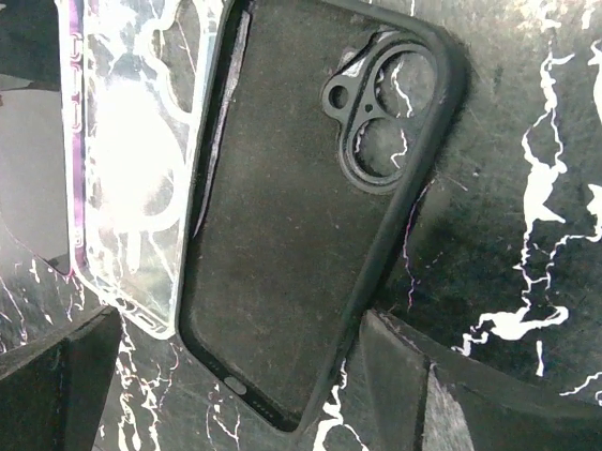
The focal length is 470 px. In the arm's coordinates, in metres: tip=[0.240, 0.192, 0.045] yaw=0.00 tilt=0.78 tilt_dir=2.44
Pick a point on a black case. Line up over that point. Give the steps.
Black case: at (297, 230)
Going straight down, the gripper lands at: (289, 283)
Error right in the picture: about 0.003 m
Error up in the picture: about 0.021 m
Picture right, in the arm's axes = (cos(yaw), sin(yaw)) = (cos(0.00), sin(0.00)) = (1.000, 0.000)
Picture up, in the arm's axes = (-sin(yaw), cos(yaw)) = (0.000, 1.000)
Move = error right * picture right + error up * picture up = 0.003 * (1.000, 0.000) + 0.021 * (0.000, 1.000) = (0.003, 0.021) m
New position = tip + move = (0.240, 0.192) + (0.003, 0.021) = (0.243, 0.213) m
Length of the move = sqrt(0.003^2 + 0.021^2) = 0.021 m
Lined up before the move (within 0.02 m)? 0.021 >= 0.02, so no
